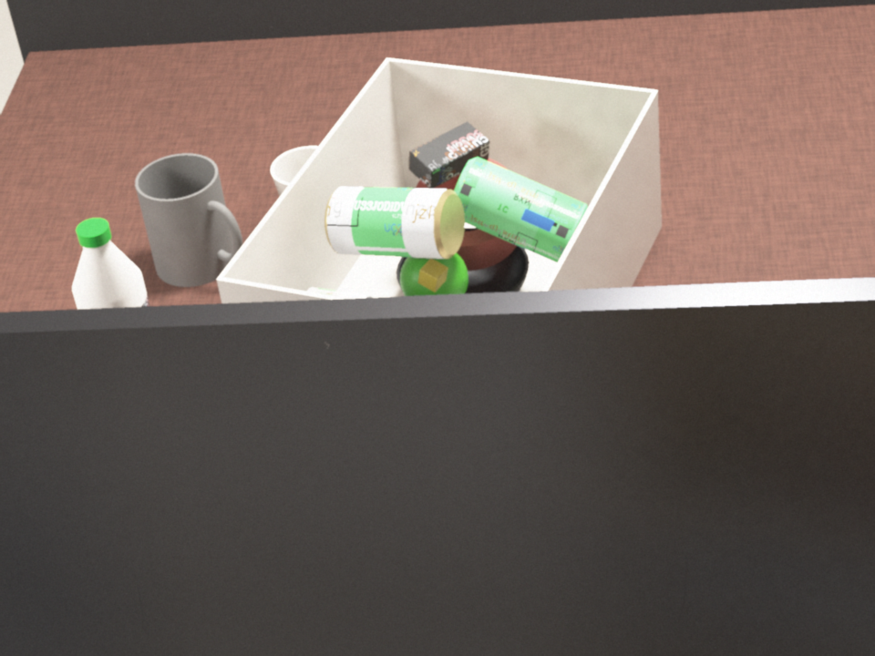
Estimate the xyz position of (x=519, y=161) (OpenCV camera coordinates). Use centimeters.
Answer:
(8.8, -17.9, 197.1)

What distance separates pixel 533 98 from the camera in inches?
75.25

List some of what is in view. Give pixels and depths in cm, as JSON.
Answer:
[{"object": "block", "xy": [433, 275], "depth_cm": 173.7}, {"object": "can", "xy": [395, 221], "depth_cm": 172.5}]

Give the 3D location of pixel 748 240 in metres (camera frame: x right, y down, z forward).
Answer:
(0.327, -0.092, 1.923)

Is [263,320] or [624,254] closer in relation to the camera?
[263,320]

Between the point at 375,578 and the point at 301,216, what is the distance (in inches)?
27.16

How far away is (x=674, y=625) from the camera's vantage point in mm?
1196

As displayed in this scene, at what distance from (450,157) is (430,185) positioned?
0.04 meters

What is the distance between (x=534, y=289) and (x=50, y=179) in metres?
0.63

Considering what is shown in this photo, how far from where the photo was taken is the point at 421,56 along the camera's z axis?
2.29 m

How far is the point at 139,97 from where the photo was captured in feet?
7.48

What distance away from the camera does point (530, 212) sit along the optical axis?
178.0 centimetres

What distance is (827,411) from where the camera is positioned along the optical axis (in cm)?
107.1

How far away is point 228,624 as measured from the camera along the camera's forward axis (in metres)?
1.22

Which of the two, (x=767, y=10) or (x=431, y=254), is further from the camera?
(x=767, y=10)

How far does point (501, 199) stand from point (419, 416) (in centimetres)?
71.4

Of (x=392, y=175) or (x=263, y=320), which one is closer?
(x=263, y=320)

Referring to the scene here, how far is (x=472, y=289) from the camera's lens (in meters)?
1.89
